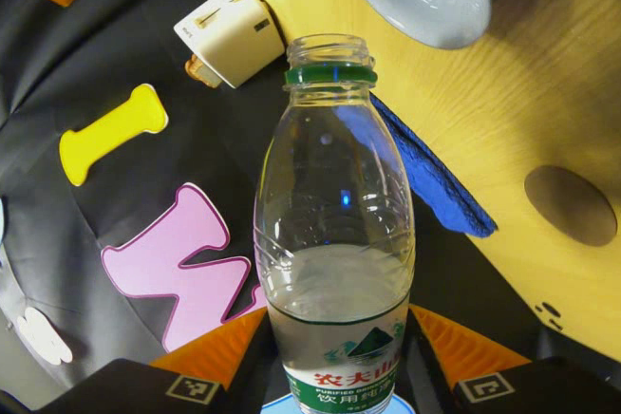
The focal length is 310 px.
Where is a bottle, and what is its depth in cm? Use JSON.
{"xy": [332, 202], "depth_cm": 9.3}
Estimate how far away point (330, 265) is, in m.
0.093
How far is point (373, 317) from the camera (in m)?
0.094
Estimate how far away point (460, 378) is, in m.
0.072
